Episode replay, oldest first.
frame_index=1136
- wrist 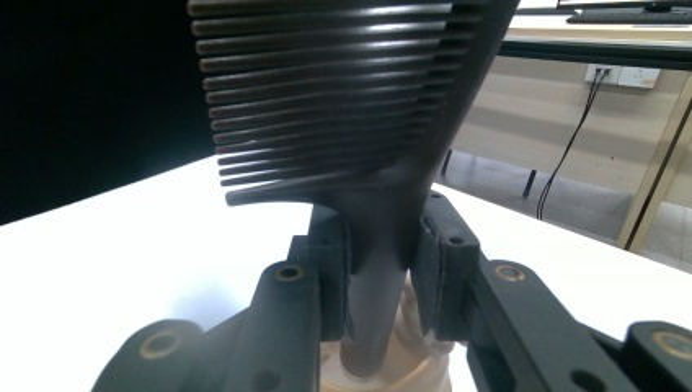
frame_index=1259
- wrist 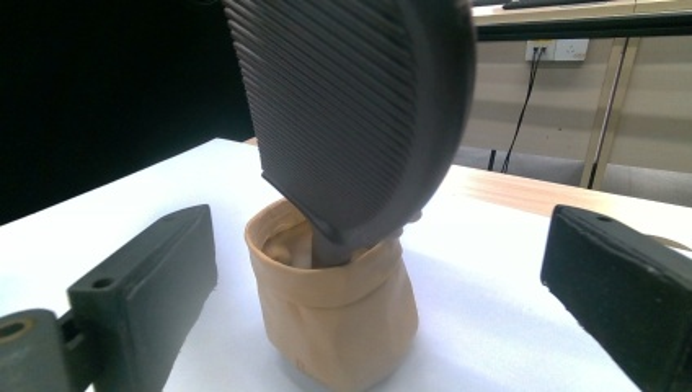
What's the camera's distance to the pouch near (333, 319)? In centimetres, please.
About 15.2 centimetres from the camera.
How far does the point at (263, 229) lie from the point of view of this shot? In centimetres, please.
19.2 centimetres.
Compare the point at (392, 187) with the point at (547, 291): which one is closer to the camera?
It looks like the point at (392, 187) is nearer.
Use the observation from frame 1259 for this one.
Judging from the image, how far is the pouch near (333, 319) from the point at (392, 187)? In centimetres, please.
~9.1 centimetres
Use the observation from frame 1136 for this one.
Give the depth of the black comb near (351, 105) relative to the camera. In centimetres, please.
That's 6.7 centimetres.
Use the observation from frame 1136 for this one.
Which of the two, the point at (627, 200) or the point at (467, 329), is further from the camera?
The point at (627, 200) is farther.
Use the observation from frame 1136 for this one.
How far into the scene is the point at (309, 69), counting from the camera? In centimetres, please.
The point at (309, 69) sits about 6.3 centimetres away.
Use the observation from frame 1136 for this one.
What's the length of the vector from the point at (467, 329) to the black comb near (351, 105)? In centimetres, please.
That's roughly 5.4 centimetres.
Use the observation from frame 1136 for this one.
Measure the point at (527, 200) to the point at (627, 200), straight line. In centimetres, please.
My estimate is 38.1 centimetres.
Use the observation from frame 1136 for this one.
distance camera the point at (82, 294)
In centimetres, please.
28.4 centimetres, roughly.
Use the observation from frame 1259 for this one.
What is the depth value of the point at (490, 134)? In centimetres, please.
About 139.8 centimetres from the camera.
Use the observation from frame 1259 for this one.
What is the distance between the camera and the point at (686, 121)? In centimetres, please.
That's 103.1 centimetres.
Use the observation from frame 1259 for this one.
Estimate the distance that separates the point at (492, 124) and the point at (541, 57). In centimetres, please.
About 29.1 centimetres, straight-line.
